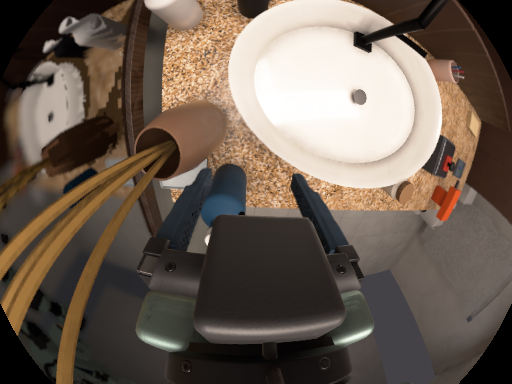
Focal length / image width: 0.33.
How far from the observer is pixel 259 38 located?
0.724ft

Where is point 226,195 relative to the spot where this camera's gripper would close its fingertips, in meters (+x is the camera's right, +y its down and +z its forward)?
(-0.045, 0.020, 0.109)

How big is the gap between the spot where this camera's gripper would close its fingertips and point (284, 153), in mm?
167

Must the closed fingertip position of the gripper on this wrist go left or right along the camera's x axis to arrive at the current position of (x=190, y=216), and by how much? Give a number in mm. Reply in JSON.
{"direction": "left", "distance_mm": 37}

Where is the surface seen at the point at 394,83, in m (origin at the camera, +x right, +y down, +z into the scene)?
(0.383, -0.300, 0.282)

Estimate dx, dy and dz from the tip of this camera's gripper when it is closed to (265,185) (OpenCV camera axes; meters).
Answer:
(0.029, -0.003, 0.273)

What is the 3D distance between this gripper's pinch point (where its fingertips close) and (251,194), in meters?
0.287

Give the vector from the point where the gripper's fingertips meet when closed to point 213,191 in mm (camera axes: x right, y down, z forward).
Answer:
(-70, 14, 120)

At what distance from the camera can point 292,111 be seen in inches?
13.43

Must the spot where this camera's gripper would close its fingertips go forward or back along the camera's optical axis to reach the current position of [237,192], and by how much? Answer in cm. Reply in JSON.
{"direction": "forward", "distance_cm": 13.4}

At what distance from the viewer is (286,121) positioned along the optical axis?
1.158ft

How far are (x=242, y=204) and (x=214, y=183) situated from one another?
74 mm

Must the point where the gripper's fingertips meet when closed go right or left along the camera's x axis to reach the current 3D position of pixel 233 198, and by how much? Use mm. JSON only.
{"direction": "left", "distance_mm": 34}

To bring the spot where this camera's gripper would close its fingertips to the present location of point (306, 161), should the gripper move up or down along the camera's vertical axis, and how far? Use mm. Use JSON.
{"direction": "up", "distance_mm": 50}

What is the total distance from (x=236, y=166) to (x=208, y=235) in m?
0.207

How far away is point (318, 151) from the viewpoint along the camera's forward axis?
390 millimetres

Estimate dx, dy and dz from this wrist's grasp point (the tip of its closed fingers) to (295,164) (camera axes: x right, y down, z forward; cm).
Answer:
(8.0, -3.9, 14.8)

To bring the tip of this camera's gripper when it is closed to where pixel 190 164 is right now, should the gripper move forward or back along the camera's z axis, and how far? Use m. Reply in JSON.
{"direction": "forward", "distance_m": 0.031}

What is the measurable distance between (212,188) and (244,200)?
0.063 metres

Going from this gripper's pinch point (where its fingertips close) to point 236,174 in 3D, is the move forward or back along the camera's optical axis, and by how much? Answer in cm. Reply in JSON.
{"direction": "forward", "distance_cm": 19.1}
